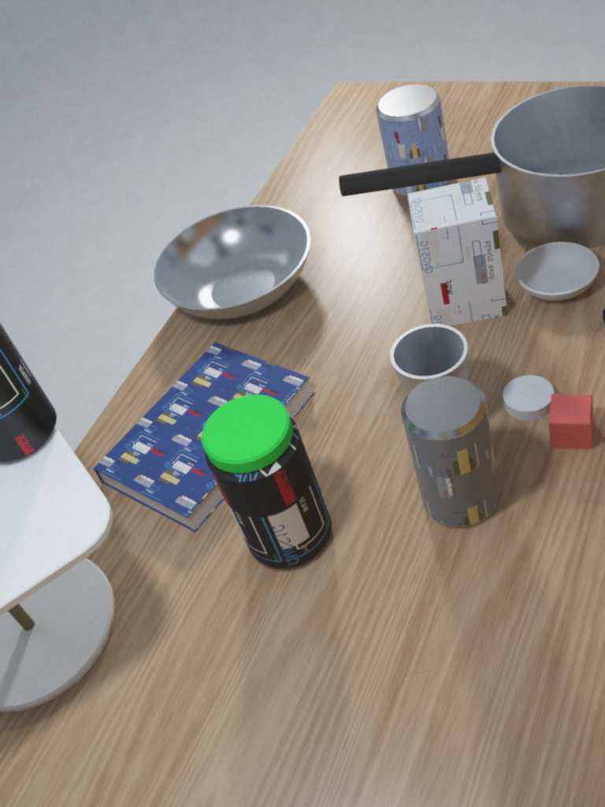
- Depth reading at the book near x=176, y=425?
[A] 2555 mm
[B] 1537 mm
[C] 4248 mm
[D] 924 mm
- D
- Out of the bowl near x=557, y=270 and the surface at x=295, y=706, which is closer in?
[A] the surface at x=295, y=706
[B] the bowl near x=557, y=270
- A
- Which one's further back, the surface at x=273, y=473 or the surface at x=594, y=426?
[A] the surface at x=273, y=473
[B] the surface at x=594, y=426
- B
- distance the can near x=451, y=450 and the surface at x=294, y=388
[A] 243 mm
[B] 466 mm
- A
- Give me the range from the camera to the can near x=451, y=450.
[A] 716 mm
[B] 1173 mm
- A
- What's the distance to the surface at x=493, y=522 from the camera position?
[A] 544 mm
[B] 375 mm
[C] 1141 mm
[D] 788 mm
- D
